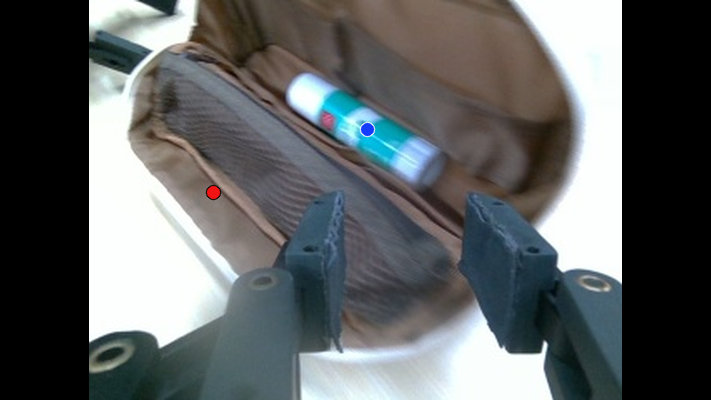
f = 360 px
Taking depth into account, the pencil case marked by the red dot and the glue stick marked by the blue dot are 88 mm apart.
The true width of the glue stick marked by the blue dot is 23 mm.
